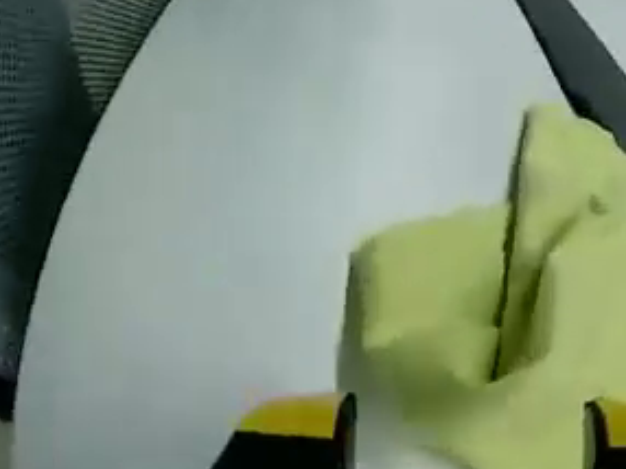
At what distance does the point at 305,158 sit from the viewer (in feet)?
0.635

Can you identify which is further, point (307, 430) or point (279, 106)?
point (279, 106)

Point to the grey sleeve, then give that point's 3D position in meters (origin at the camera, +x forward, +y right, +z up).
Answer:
(592, 93), at (0.307, 0.219, 0.113)

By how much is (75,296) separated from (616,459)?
15.6 cm

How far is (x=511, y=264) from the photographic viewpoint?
7.68 inches

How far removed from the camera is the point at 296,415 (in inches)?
3.80

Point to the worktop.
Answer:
[307, 104]

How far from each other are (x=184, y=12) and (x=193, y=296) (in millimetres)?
147

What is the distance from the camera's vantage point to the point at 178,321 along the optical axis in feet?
0.488

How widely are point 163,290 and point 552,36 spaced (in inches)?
14.21

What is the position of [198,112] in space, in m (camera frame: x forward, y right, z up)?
(0.189, -0.051, 0.049)

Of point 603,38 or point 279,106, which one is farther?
point 603,38

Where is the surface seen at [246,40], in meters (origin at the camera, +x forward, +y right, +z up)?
(0.217, -0.038, 0.094)

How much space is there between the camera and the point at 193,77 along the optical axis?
198mm

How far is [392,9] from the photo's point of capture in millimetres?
268

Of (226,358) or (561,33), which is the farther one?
(561,33)

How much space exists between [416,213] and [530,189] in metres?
0.069

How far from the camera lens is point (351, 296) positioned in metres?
0.171

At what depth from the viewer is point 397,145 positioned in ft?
0.702
